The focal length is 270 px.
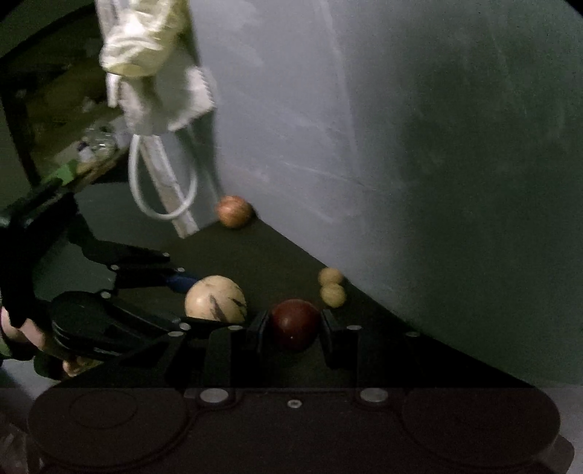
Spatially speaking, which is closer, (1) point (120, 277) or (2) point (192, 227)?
(1) point (120, 277)

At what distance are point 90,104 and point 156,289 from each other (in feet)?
5.981

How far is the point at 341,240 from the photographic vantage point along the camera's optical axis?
31.9 cm

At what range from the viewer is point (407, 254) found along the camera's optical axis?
9.27 inches

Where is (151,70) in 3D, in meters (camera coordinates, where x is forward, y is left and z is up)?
(0.366, 0.264, 0.331)

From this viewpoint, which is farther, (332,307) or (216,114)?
(216,114)

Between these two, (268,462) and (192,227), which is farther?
(192,227)

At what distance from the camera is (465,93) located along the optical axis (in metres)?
0.117

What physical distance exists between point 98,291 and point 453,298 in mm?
294

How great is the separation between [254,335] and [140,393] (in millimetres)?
57

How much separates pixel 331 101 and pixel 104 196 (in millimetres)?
1065

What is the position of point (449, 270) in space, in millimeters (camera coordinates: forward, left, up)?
(199, -126, -16)

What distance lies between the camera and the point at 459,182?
15.5 centimetres

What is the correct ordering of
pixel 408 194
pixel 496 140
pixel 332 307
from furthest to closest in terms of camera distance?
pixel 332 307, pixel 408 194, pixel 496 140

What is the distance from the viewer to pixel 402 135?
0.573 feet

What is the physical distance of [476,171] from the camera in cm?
13.9

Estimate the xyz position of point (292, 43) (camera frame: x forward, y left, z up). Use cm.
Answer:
(20.4, 0.3, 19.7)

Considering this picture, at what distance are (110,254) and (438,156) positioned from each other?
0.287m

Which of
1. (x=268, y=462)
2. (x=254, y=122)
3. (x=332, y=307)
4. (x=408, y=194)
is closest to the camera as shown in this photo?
(x=268, y=462)

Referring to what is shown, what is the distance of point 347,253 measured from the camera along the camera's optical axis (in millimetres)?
326

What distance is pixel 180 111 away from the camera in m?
0.458

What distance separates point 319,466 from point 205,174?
0.778 meters

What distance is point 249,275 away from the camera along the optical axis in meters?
0.400
